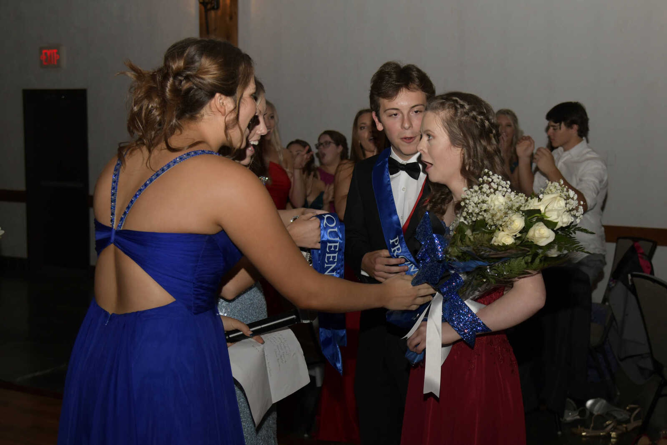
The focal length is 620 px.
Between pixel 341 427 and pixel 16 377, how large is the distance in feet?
8.39

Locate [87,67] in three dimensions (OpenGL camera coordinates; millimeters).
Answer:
(-3235, 2039, -8195)

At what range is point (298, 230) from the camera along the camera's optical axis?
84.0 inches

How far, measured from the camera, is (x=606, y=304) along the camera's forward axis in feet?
14.9

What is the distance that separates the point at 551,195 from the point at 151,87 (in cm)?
104

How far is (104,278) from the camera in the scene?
157 cm

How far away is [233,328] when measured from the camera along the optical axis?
1.95 metres

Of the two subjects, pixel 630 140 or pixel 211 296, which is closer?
pixel 211 296

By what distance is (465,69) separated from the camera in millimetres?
5898

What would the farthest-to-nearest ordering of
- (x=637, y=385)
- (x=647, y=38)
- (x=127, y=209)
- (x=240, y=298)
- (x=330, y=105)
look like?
(x=330, y=105)
(x=647, y=38)
(x=637, y=385)
(x=240, y=298)
(x=127, y=209)

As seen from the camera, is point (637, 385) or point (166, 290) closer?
point (166, 290)

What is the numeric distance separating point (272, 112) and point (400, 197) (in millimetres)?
2142

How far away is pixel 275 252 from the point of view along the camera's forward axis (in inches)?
60.0

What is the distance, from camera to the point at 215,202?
1437 millimetres

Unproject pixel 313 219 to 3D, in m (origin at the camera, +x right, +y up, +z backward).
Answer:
(-0.07, 0.01, -2.15)

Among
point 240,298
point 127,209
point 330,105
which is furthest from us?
point 330,105

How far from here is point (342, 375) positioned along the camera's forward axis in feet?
10.5

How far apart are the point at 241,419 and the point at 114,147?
275 inches

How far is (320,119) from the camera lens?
22.2 feet

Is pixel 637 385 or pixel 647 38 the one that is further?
pixel 647 38

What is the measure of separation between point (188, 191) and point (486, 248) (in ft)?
2.43

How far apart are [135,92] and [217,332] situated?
649 mm

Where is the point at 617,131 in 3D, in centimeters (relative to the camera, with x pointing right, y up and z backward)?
(245, 78, -539)
